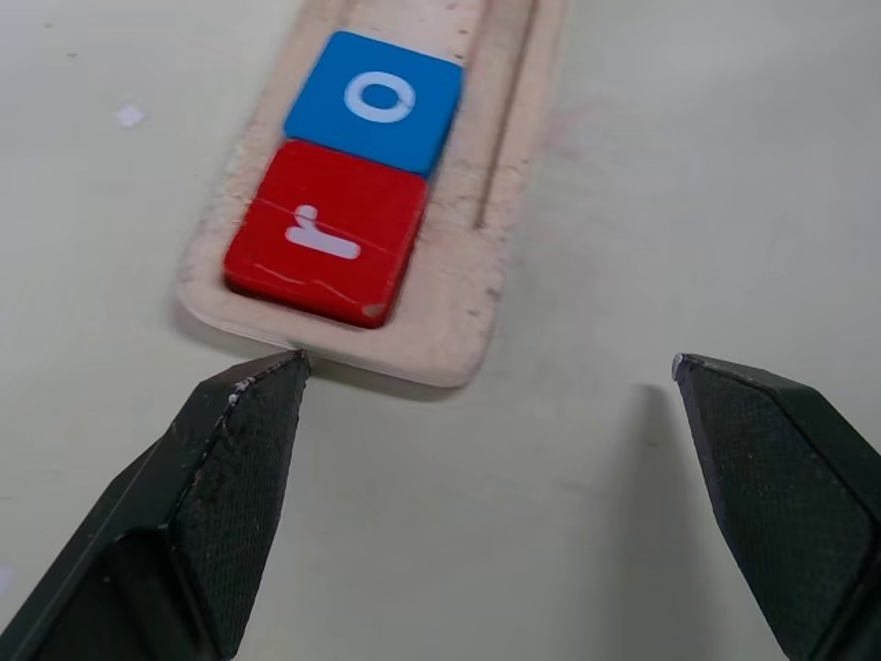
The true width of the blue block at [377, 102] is 3.1 cm.
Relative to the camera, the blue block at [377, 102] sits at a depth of 11.0 cm.
